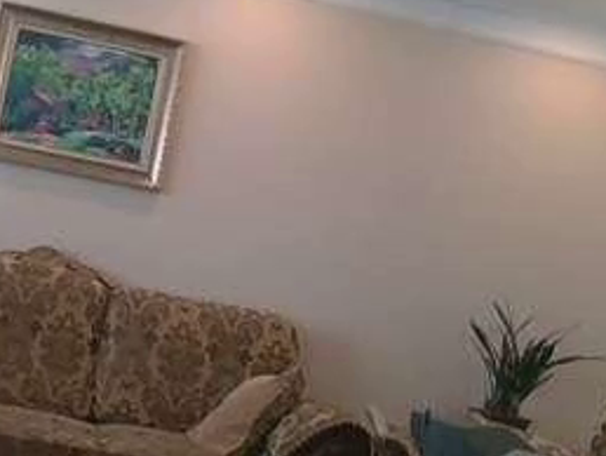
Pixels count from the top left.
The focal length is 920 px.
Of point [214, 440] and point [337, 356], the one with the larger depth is point [337, 356].
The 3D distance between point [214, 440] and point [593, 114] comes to 231 centimetres.
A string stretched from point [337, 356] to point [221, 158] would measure 93 centimetres.
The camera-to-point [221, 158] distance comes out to 373 centimetres.
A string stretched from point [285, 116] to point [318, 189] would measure 33 centimetres.
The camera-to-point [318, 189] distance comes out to 384 centimetres.
